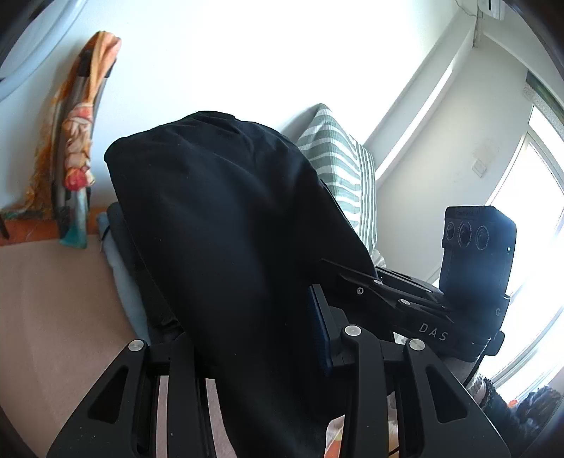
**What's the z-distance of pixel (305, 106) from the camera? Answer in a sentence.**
From where the picture was taken, pixel (305, 106) is about 53.3 centimeters away.

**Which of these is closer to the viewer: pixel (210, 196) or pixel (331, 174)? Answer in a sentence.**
From the camera's viewpoint, the closer of pixel (210, 196) and pixel (331, 174) is pixel (210, 196).

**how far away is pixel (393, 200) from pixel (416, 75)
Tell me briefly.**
Straight-line distance, pixel (416, 75) to pixel (393, 200): 79.0 centimeters.

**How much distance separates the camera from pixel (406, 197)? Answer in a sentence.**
From the viewpoint of this photo, pixel (406, 197) is 116.9 centimeters away.

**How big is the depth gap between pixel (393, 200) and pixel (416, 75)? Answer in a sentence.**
Pixel (393, 200) is farther from the camera than pixel (416, 75) by 47.7 centimeters.

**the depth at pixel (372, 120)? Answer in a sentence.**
Pixel (372, 120) sits 83.0 centimeters from the camera.

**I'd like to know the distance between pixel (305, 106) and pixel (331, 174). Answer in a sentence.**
Between pixel (305, 106) and pixel (331, 174), the distance is 20.9 centimeters.

